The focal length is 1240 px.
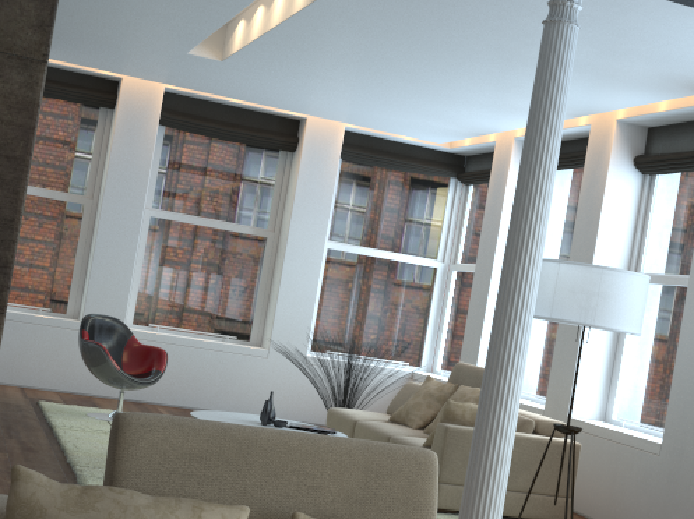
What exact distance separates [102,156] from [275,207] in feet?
5.83

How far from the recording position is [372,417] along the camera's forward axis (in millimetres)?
9823

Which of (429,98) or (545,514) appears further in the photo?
(429,98)

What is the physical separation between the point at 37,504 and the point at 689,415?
6122 mm

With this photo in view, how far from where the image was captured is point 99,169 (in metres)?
12.0

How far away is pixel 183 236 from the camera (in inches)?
484

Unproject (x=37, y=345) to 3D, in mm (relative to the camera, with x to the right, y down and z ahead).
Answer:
(-2867, 798, 11553)

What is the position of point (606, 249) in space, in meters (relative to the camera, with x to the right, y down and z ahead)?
(2.01, -0.08, 9.54)

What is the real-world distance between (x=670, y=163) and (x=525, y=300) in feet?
14.1

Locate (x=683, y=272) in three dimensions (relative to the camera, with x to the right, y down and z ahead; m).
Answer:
(2.45, 0.10, 8.95)

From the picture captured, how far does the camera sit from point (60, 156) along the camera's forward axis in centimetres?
1196

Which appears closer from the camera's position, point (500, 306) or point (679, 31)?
point (500, 306)

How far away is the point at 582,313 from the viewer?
23.9 ft

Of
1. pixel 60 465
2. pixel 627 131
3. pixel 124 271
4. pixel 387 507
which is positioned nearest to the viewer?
pixel 387 507

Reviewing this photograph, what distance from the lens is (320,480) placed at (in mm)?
2858

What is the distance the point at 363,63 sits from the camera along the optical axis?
9036 millimetres

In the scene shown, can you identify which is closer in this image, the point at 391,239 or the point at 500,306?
the point at 500,306

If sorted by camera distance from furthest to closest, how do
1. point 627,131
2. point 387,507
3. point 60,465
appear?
point 627,131 > point 60,465 > point 387,507

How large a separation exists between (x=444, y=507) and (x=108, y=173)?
5320 millimetres

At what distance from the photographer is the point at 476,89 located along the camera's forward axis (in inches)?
366

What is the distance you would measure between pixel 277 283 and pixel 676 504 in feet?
17.8

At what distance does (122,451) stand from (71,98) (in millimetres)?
9543

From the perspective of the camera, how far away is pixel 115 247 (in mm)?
11752
